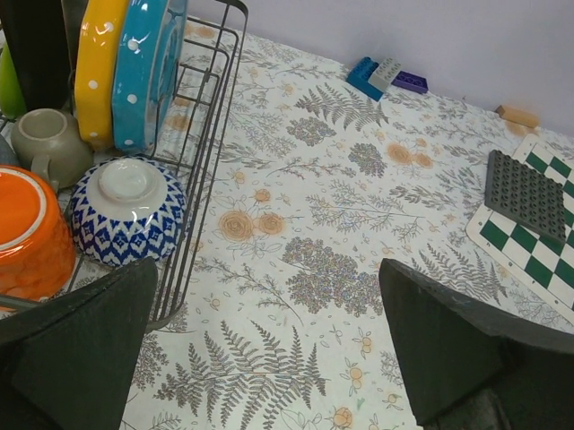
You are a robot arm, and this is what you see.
Question: Which is closer to where the photo was taken from, the surface at (330, 95) or the surface at (250, 195)?
Answer: the surface at (250, 195)

Question: How far from the camera would you say the surface at (420, 109) is? Give it in cm.
Answer: 66.1 centimeters

Question: The surface at (250, 195) to the surface at (232, 217), how far? Give it in cm.
Answer: 3.9 centimeters

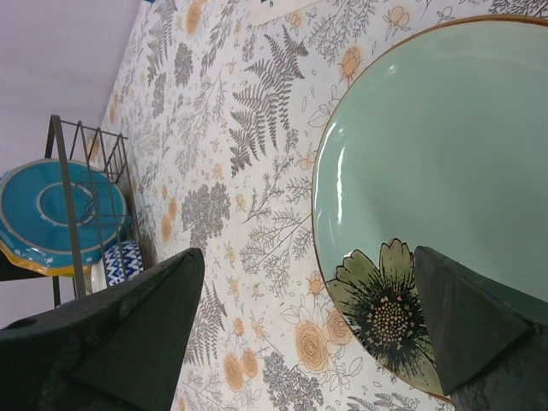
Question: Which is closer to where the photo was taken from, the surface at (318, 195) or the surface at (48, 321)?
Answer: the surface at (48, 321)

Question: How far from the camera would you say the surface at (355, 254) is? Give it in cm.
Answer: 25.1 centimeters

Question: The surface at (318, 195) to the surface at (355, 254), how far? Give it in cm.
Answer: 5.2 centimeters

